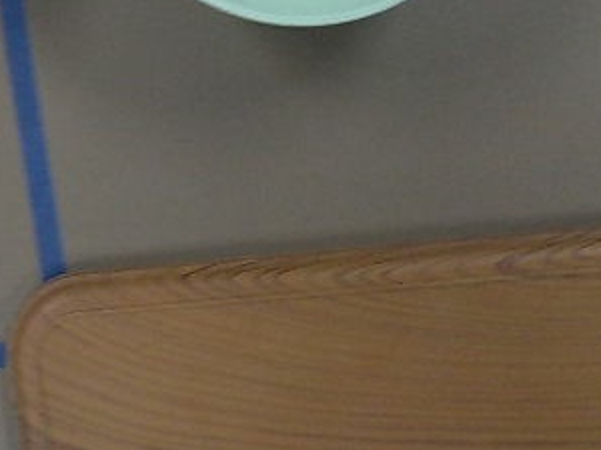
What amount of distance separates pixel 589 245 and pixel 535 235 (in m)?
0.019

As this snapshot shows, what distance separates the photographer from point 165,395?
0.356m

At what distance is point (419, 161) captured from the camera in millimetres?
362

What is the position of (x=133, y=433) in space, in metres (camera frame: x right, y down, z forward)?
(-0.064, 0.079, 0.356)

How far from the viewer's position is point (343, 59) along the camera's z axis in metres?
0.357

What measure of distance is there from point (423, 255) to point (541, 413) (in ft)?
0.234

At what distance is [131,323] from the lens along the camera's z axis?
352 millimetres

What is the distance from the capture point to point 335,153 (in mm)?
361

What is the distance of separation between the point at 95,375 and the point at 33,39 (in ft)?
0.434

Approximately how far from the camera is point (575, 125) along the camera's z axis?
14.24 inches

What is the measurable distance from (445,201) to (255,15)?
0.364 ft

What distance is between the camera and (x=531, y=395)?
1.188 ft

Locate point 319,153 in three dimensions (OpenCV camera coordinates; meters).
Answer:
(0.007, -0.028, 0.361)

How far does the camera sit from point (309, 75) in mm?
358

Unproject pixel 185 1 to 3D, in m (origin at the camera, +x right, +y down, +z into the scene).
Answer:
(-0.044, -0.087, 0.352)

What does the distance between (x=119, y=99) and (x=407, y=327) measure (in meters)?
0.139

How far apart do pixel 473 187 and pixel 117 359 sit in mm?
150

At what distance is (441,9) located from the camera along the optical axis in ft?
1.169
